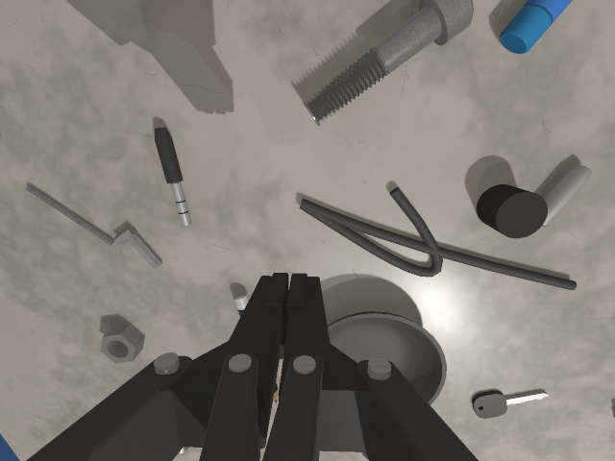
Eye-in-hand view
Input: Identify whichever of the bolt at (x=394, y=52) and the hex key at (x=137, y=245) lies farther from the camera.
Output: The hex key
Input: The plug at (x=172, y=171) vs the nut at (x=119, y=349), which is nearer the lens?
Output: The plug
Input: Find the distance between the cap at (x=512, y=210) and the nut at (x=119, y=349). (in inches)
Output: About 12 inches
Input: Give the 3D distance separating the hex key at (x=137, y=245) and the bolt at (x=394, y=52). (in inches)
Output: About 8 inches
Input: Depth estimate for pixel (x=566, y=334), please. (in inches)
Output: About 9 inches
Input: How far off is the cap at (x=512, y=210) from whoever took this picture (inches)?
Output: About 6 inches
